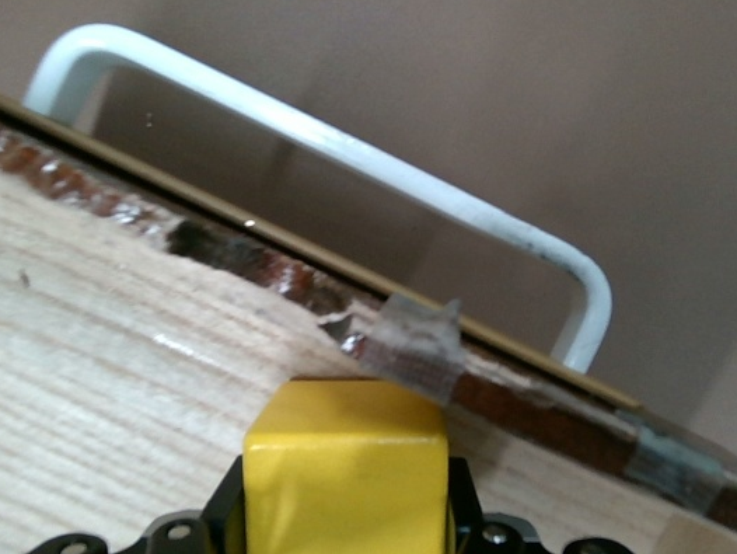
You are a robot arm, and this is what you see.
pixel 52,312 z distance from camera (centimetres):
17.9
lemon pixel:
No lemon in view
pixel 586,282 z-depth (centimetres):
14.3
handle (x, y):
360,167
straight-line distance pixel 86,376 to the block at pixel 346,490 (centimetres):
10.2
